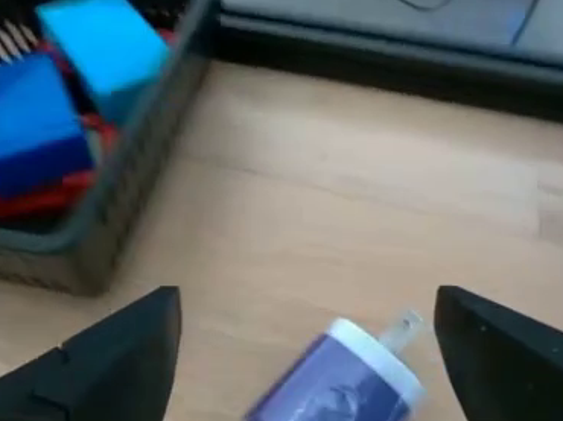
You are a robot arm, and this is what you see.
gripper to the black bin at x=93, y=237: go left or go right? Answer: left
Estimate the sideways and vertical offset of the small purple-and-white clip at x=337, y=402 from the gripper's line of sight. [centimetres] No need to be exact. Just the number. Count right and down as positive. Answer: [+1, +2]
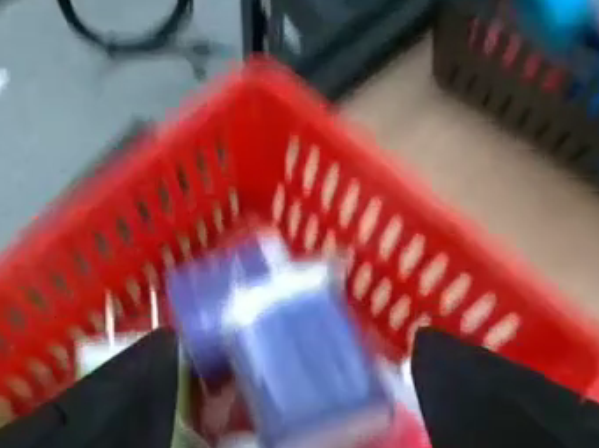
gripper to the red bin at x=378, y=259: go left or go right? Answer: right
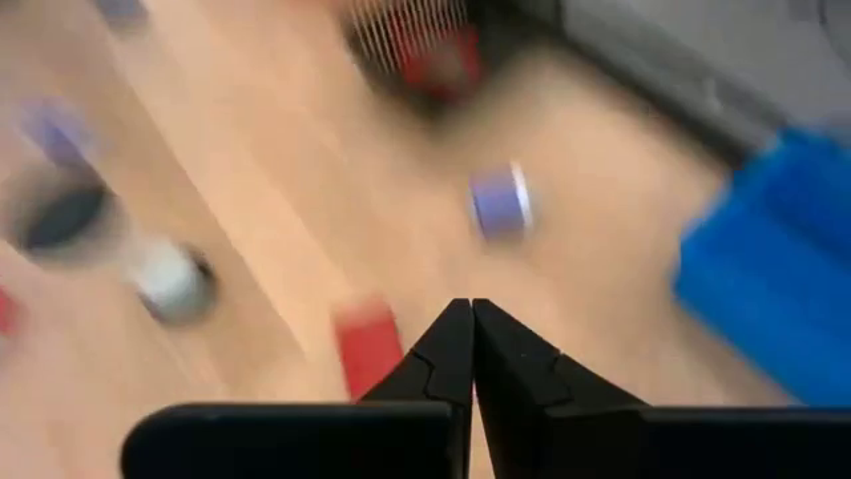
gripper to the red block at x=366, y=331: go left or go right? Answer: left
